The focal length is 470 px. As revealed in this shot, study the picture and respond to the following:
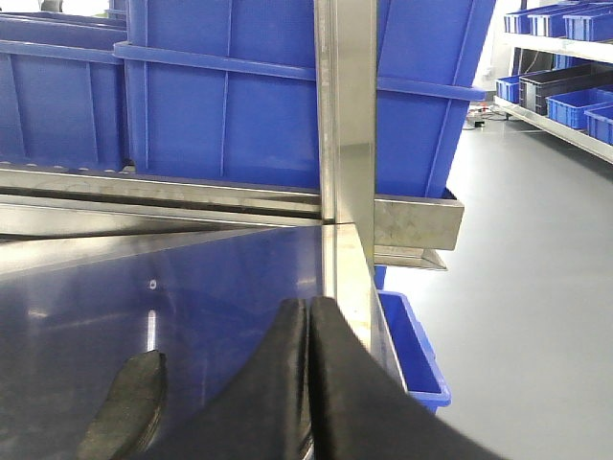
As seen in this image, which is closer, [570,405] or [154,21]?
[154,21]

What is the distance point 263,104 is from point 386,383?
0.572 metres

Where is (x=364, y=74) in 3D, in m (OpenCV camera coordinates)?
(0.063, -0.153, 0.518)

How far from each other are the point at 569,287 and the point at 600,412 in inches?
25.95

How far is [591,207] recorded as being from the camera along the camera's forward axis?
255.3 cm

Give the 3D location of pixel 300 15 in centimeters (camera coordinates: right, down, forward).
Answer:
(-0.8, -24.2, 57.9)

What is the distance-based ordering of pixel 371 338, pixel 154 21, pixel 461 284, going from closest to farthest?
pixel 371 338
pixel 154 21
pixel 461 284

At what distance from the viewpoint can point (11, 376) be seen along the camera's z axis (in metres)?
0.359

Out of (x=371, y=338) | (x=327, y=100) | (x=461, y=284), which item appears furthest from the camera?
(x=461, y=284)

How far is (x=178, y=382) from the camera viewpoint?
1.132ft

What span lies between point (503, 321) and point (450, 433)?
1805 mm

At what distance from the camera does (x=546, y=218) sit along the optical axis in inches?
96.96

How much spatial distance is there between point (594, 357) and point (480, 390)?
1.354ft

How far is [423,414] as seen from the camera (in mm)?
71

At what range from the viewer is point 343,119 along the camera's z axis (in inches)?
21.18

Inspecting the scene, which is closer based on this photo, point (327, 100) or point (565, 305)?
point (327, 100)

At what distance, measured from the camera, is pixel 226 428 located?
0.065 metres

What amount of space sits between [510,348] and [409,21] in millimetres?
1315

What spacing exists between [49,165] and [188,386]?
19.34 inches

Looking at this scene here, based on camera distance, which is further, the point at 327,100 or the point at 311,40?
the point at 311,40

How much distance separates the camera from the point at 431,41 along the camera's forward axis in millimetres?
602

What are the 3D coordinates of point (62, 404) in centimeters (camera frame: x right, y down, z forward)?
(-16.9, 13.2, 33.1)

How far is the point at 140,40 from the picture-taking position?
0.585 metres
